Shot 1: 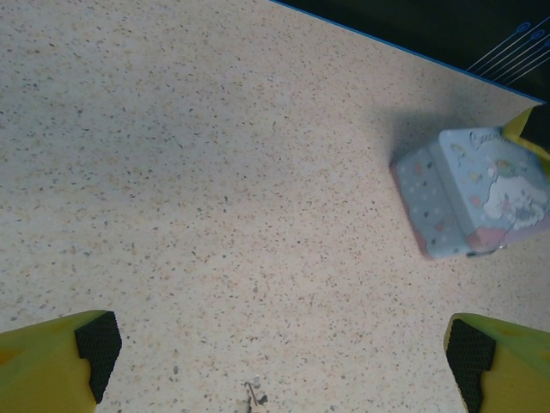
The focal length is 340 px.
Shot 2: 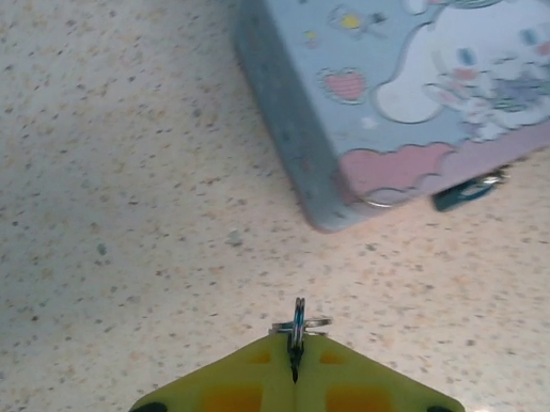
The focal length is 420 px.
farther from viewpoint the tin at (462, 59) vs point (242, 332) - point (242, 332)
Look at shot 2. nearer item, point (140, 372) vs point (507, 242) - point (140, 372)
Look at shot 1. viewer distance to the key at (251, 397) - 256 mm
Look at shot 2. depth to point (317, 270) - 216 mm
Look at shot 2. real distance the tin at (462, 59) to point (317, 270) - 119 mm
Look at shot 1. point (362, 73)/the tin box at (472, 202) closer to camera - the tin box at (472, 202)
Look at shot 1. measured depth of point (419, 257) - 376 mm
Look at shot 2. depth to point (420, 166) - 153 mm
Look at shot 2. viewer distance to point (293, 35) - 158 mm
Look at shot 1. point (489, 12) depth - 476 mm
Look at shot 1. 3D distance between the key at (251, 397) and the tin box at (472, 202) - 272 mm
